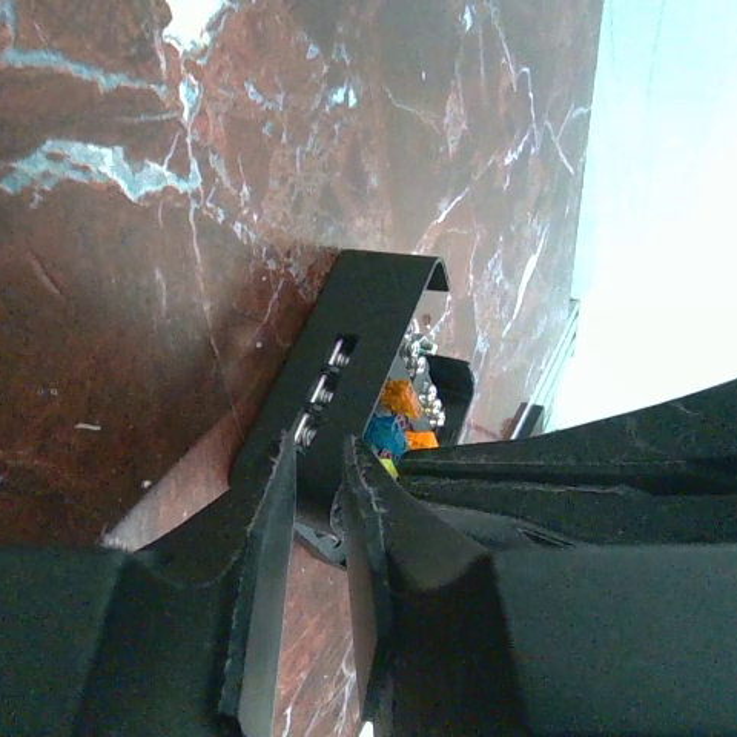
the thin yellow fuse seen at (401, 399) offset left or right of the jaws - right 3.0 cm
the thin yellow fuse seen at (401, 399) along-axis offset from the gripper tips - 2.4 cm
